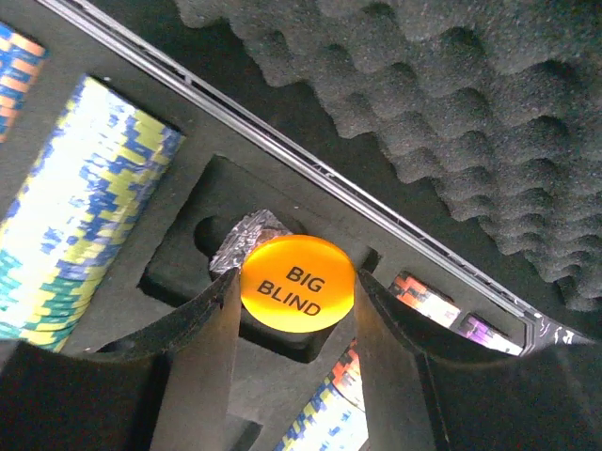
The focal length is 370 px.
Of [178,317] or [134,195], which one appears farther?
[134,195]

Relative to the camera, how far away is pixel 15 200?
126mm

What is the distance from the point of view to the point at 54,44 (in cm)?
12.3

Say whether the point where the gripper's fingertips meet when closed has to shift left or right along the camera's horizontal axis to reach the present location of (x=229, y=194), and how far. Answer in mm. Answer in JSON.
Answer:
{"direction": "left", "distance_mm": 30}

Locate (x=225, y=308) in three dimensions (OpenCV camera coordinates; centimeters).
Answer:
(-2.2, 2.3, 10.8)

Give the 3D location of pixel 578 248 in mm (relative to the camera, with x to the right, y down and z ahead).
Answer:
(110, 8, 144)

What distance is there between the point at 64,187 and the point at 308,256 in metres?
0.087

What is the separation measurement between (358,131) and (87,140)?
9.4 cm

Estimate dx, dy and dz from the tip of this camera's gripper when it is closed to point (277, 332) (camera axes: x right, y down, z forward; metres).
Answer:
(-0.010, 0.032, 0.037)

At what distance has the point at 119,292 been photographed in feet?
0.498

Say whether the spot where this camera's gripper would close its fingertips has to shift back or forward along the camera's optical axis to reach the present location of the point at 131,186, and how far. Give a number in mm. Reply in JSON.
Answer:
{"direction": "back", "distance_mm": 20}

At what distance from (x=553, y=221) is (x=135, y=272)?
6.38 inches

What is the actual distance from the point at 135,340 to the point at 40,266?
2.92 inches

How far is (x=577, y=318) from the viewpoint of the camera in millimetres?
200

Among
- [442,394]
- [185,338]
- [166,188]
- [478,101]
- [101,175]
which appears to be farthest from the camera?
[166,188]

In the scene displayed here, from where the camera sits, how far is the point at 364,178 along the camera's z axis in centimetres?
15.3

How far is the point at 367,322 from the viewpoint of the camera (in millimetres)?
111

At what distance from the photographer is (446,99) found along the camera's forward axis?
0.345 feet

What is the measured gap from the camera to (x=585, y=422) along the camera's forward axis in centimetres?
3.2

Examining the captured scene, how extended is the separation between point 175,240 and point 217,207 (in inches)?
0.92

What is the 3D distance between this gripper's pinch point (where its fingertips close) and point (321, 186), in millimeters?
40

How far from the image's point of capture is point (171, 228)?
0.160 metres

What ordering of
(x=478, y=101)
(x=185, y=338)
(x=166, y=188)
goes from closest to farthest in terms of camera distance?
(x=185, y=338) < (x=478, y=101) < (x=166, y=188)

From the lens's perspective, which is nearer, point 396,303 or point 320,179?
point 396,303

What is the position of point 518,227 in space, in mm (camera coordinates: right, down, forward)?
(90, -1, 152)

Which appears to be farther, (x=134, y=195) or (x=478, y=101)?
(x=134, y=195)

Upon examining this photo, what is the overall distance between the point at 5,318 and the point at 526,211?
0.192m
